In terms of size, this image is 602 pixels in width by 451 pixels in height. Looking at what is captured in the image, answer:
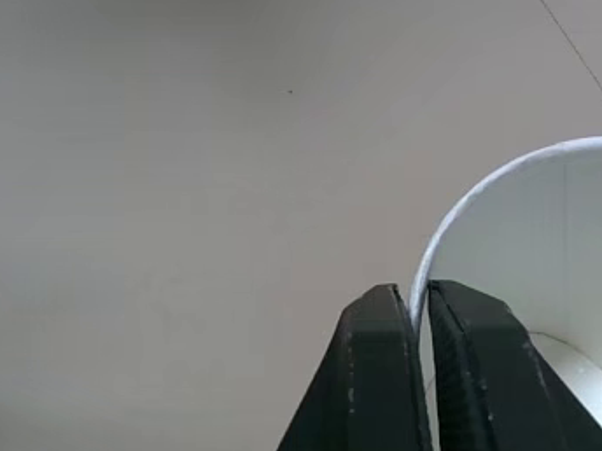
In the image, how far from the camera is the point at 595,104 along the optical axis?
0.23 m

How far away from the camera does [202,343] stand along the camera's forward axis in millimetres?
173

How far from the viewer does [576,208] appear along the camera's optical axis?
11.2cm

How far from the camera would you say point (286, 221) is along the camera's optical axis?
0.19 meters

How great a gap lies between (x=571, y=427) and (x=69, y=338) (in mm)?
132

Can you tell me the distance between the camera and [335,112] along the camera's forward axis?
207mm

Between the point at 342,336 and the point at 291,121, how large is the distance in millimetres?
132

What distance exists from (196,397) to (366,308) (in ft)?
0.32

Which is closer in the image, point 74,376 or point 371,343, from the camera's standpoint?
point 371,343

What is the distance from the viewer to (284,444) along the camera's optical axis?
0.07 m

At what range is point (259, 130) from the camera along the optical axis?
19.9cm

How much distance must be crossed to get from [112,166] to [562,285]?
0.383 feet

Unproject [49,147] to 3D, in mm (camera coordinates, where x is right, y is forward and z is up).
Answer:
(-65, 185, 20)

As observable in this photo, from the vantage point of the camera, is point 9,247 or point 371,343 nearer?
point 371,343

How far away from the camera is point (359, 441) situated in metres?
0.06

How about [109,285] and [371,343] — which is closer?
[371,343]

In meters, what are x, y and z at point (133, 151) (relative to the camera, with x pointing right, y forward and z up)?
(-0.045, 0.189, 0.020)

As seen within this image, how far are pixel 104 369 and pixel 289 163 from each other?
74 millimetres

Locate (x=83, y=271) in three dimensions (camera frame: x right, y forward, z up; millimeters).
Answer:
(-54, 174, -12)

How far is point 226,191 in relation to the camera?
0.19 meters

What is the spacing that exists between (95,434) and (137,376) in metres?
0.02
